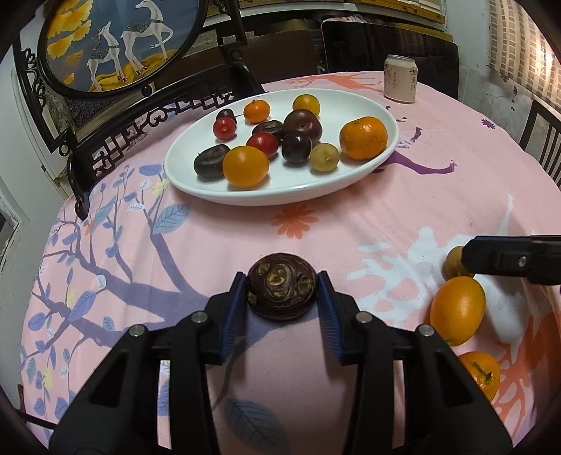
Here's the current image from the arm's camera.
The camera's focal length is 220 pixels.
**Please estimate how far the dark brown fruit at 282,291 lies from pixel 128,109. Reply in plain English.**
A straight line from the dark brown fruit at 282,291 to pixel 128,109 would be 36.9 cm long.

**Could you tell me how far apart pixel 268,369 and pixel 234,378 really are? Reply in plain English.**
Pixel 268,369 and pixel 234,378 are 2.0 cm apart.

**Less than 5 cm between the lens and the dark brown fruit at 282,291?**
No.

